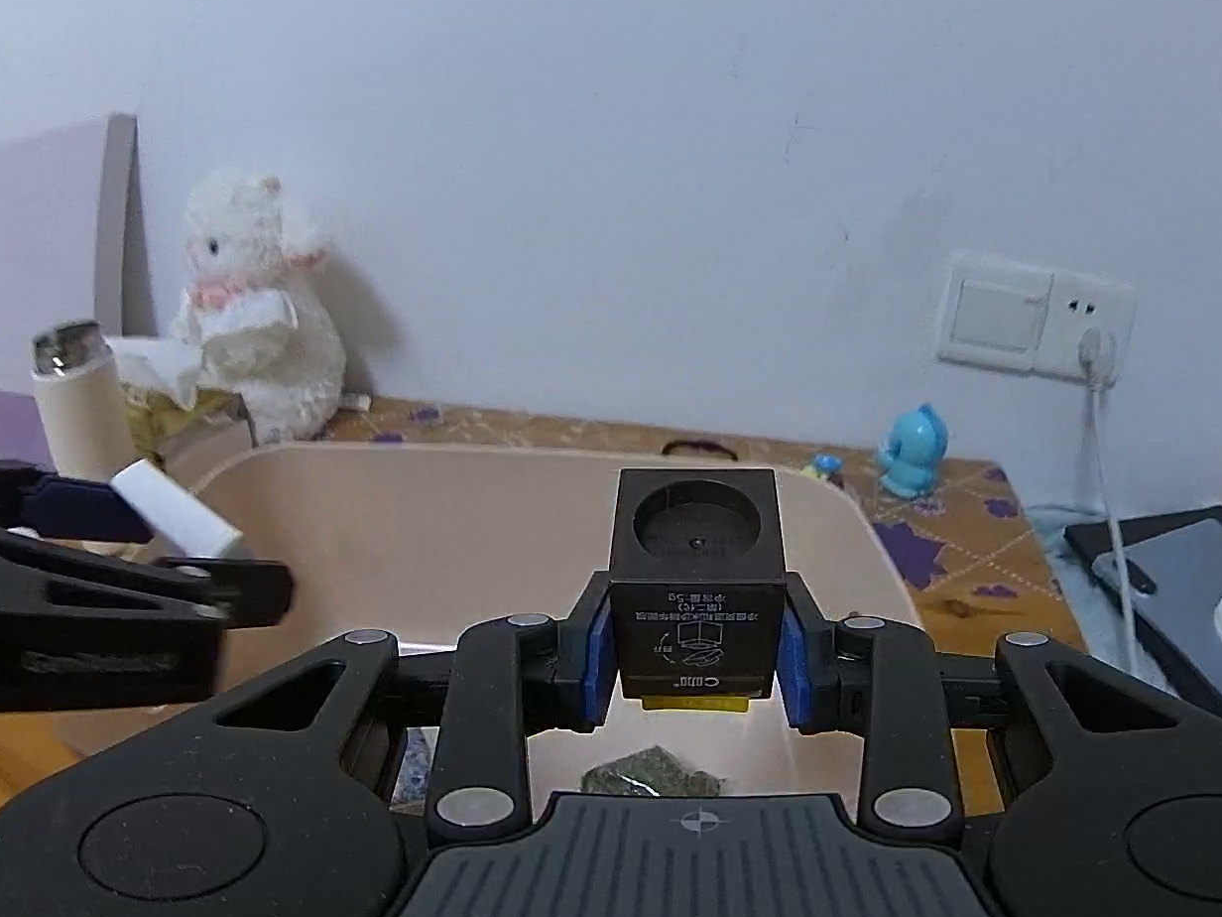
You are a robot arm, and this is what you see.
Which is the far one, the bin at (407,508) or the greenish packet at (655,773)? the bin
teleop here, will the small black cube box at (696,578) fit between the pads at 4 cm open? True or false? true
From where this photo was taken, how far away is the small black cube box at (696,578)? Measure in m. 0.119 m
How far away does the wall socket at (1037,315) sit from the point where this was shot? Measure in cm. 55.4 cm
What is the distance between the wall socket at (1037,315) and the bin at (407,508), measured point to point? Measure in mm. 486 mm
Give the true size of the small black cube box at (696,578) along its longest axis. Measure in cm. 4.1 cm
